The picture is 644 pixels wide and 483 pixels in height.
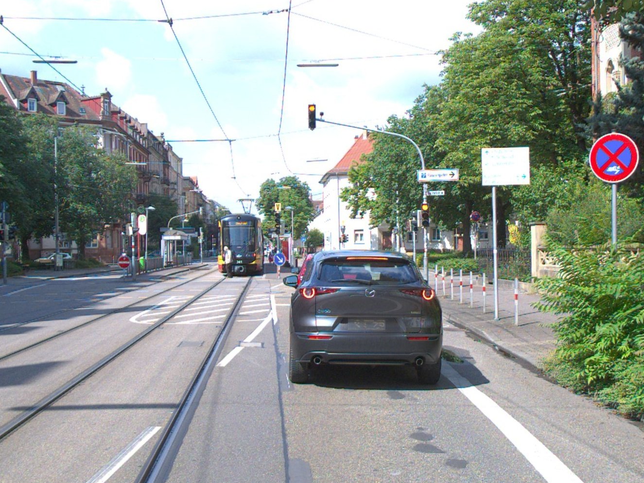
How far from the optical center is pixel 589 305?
9.44 m

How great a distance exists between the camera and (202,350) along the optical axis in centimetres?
1203

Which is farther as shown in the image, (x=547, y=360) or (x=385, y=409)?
(x=547, y=360)

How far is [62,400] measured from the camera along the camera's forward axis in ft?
26.7

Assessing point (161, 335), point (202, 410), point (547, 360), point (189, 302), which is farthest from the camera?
point (189, 302)

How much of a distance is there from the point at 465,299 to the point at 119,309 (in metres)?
9.63

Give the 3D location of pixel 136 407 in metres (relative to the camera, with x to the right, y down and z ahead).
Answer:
(-1.81, 1.55, 7.69)

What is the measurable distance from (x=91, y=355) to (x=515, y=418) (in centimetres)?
669

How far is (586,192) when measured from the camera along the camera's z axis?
23.9 metres

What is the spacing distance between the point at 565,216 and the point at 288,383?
14006mm

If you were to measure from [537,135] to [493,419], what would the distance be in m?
30.3

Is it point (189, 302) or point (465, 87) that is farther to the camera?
point (465, 87)

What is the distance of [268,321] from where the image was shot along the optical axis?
1701 cm

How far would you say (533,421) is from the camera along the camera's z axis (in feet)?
24.0

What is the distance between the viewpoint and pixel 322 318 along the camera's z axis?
8647 millimetres

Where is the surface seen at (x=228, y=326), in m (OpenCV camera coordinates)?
(-1.91, 1.66, 16.03)

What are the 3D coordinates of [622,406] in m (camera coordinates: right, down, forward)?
(3.01, 1.58, 7.79)

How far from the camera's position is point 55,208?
62.0 meters

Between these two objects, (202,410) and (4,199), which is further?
(4,199)

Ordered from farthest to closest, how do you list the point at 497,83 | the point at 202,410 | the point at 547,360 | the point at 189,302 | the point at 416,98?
the point at 416,98 → the point at 497,83 → the point at 189,302 → the point at 547,360 → the point at 202,410

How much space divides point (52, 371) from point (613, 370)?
22.3 feet

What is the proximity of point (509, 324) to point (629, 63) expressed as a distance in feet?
18.0

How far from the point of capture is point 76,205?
64125 millimetres
